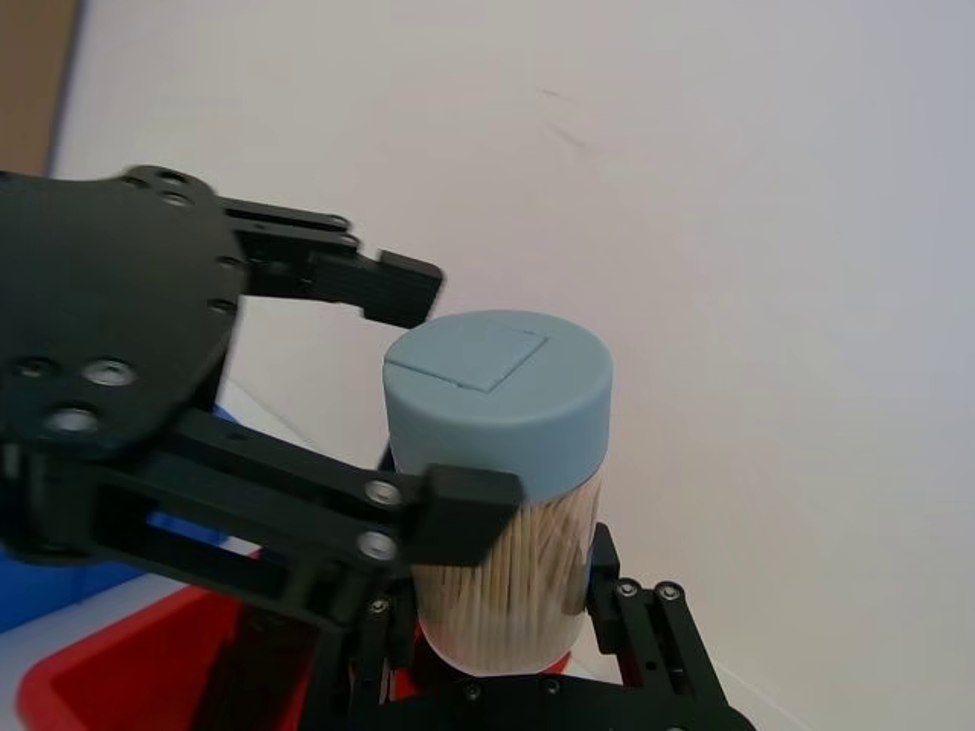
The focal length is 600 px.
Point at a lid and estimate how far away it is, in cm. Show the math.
Location: (498, 389)
Edges: (385, 397), (608, 412)
Size in pixels = √((608 − 385)² + (412 − 397)²) = 224 px
Real size ≈ 4.4 cm
Depth = focal length × real size ÷ size in pixels = 600 × 4.4 ÷ 224 = 11.8 cm
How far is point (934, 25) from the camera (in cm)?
33.6
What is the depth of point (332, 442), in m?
0.572
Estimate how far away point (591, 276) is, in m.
0.445
